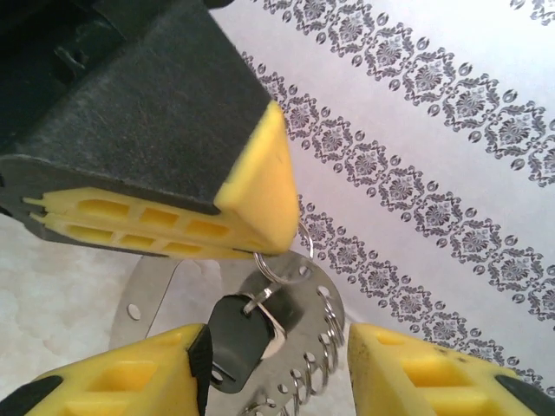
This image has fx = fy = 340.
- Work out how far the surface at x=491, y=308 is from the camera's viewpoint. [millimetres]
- 467 mm, roughly.
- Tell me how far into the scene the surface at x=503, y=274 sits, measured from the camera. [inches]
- Maybe 17.7 in.
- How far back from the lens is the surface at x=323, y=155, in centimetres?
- It's 50.9 cm away.
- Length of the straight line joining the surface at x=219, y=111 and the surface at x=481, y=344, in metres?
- approx 0.554 m
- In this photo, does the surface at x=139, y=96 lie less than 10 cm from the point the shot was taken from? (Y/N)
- Y
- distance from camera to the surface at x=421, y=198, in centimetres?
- 46.8 cm or so.
